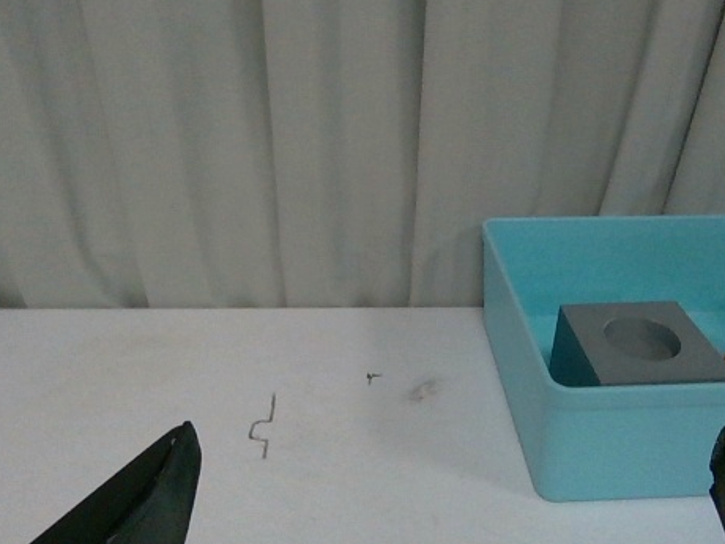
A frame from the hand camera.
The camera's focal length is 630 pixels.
If I'm looking through this camera, how far away is the spot at [327, 439]?
The spot at [327, 439] sits 0.466 metres from the camera.

Is the spot at [256, 136] or the round-recess cube at [642, 342] the nearer one?
When the spot at [256, 136] and the round-recess cube at [642, 342] are compared by distance to the camera, the closer is the round-recess cube at [642, 342].

Report the depth value at the spot at [397, 320].
The image puts the spot at [397, 320] at a depth of 0.600 metres.

In this picture, how far from the camera is the spot at [453, 300]?
In camera coordinates, the spot at [453, 300] has a depth of 0.615 metres.

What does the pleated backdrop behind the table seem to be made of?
Woven fabric

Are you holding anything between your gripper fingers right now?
No, there is nothing between the gripper fingers.

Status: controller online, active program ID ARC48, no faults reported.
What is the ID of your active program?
It's ARC48

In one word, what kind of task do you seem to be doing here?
Sorting

